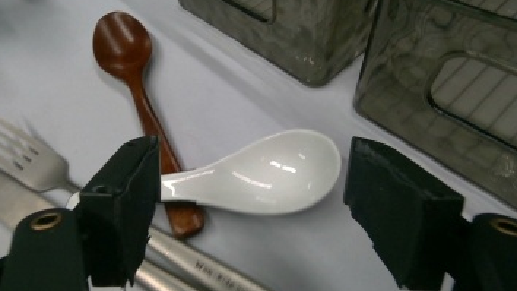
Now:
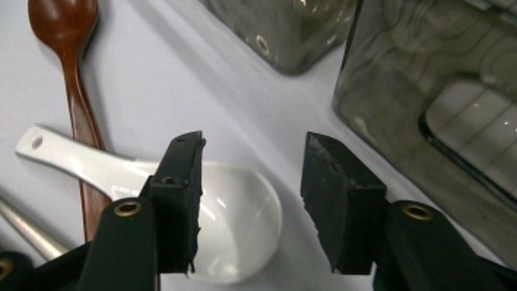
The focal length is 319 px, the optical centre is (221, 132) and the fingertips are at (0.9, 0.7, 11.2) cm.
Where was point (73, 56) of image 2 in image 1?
[138, 81]
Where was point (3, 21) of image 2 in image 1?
[66, 60]
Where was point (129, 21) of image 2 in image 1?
[175, 55]
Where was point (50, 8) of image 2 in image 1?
[114, 46]
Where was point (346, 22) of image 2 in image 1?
[357, 44]
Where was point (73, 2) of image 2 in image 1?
[133, 41]
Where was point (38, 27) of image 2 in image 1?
[104, 60]
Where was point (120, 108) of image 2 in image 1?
[179, 120]
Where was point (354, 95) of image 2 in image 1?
[371, 95]
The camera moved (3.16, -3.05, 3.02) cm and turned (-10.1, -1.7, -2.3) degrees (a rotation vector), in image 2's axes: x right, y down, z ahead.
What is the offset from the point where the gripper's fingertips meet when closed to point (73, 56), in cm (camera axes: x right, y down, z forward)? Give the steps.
Same point in image 1: (138, 81)
Lens distortion: small
Corrected for the turn = (138, 81) rotated by (10.1, 1.7, 2.3) degrees = (148, 18)
Disparity in x = 148 − 73 = 75 px
Pixels from centre = 148 − 221 = -73 px
Depth = (focal length × move right − pixels from centre × move ahead) ÷ disparity = (319 × 3.16 − (-73) × 3.02) ÷ 75 = (1008.04 − (-220.46)) ÷ 75 = 1228.5 ÷ 75 = 16.4 cm
Right of the camera = (x − centre x) × depth ÷ focal length = (73 − 221) × 16.4 ÷ 319 = -7.6 cm
Down from the camera = (y − centre y) × depth ÷ focal length = (56 − 132) × 16.4 ÷ 319 = -3.9 cm
From the fingertips = (right, down, depth) − fingertips = (-7.6, -3.9, 16.4) − (0.9, 0.7, 11.2) = (-8.5, -4.6, 5.2) cm
Between the fingers? no
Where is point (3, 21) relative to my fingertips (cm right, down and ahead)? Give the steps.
Same point in image 1: (66, 60)
Lens distortion: small
Corrected for the turn = (66, 60) rotated by (10.1, 1.7, 2.3) degrees = (73, -7)
Disparity in x = 73 − 3 = 70 px
Pixels from centre = 73 − 221 = -148 px
Depth = (focal length × move right − pixels from centre × move ahead) ÷ disparity = (319 × 3.16 − (-148) × 3.02) ÷ 70 = (1008.04 − (-446.96)) ÷ 70 = 1455 ÷ 70 = 20.8 cm
Right of the camera ≈ -14.4 cm
Down from the camera ≈ -7.4 cm
From the fingertips = (right, down, depth) − fingertips = (-14.4, -7.4, 20.8) − (0.9, 0.7, 11.2) = (-15.3, -8.1, 9.6) cm
Between the fingers? no
